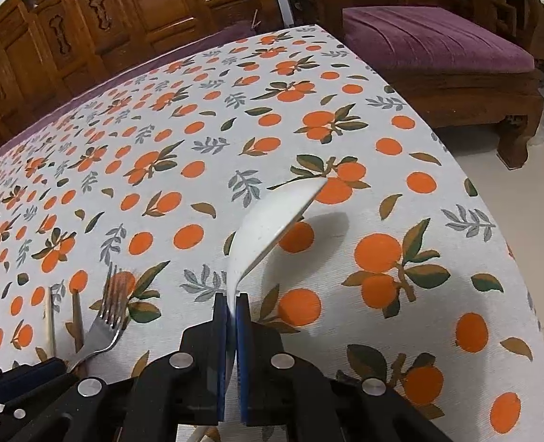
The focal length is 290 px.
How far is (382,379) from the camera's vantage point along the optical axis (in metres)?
0.114

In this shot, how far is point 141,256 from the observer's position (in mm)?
188

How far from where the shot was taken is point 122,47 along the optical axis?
35.62 inches

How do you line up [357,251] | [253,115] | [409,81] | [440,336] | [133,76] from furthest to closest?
1. [133,76]
2. [409,81]
3. [253,115]
4. [357,251]
5. [440,336]

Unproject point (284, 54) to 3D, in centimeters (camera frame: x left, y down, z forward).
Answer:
(-2.4, -23.0, 35.8)

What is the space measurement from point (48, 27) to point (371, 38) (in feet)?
4.177

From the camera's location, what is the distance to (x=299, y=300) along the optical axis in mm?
148

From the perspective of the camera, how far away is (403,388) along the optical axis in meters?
0.108

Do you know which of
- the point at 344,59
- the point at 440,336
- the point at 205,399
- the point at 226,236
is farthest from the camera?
the point at 344,59

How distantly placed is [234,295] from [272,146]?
0.482ft

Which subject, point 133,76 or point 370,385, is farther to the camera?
point 133,76

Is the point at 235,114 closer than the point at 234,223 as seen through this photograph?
No

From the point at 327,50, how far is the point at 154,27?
90.0 cm

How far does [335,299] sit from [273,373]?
77 mm

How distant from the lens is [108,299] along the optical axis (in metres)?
0.169

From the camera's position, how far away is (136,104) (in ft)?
1.205

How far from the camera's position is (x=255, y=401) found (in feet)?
0.214

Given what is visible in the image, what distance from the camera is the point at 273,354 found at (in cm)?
8.4

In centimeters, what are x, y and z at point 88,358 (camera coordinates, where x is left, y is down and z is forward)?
(11.3, 8.8, 14.3)

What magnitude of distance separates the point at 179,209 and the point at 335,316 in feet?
0.440

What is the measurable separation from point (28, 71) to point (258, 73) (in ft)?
4.372

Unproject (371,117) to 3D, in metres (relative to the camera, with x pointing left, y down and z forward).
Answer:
(-0.087, -0.088, 0.231)

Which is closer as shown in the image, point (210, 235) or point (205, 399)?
point (205, 399)
